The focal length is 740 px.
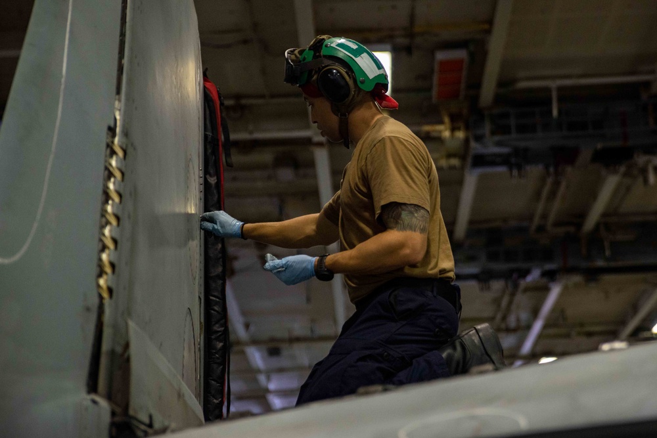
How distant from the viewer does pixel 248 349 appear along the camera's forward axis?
42.2 ft

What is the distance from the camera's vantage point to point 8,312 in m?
1.50

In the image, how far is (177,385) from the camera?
2.07 m

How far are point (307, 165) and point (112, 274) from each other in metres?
7.75

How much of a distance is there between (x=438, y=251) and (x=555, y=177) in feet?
22.2

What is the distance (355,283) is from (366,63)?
0.86 meters

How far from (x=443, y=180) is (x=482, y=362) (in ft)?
24.2

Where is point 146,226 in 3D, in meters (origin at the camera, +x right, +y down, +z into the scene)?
(-0.47, 0.02, 1.91)

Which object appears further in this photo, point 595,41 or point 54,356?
point 595,41

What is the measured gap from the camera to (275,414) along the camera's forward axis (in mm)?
1456

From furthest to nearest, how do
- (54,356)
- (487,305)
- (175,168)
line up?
(487,305), (175,168), (54,356)

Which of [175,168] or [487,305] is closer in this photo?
[175,168]

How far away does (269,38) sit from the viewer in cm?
749

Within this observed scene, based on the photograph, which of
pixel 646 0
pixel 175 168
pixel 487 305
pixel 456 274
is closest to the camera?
pixel 175 168

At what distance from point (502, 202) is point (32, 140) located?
29.4 ft

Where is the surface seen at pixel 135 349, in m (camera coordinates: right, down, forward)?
(-0.44, 0.30, 1.68)

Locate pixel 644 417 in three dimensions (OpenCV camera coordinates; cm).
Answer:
(49, 31, 114)

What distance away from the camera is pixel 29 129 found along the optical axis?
165 centimetres

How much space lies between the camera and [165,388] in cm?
191

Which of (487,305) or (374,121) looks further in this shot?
(487,305)

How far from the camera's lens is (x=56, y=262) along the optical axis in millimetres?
1550

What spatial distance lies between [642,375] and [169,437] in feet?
2.94

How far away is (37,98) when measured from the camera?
1.67m
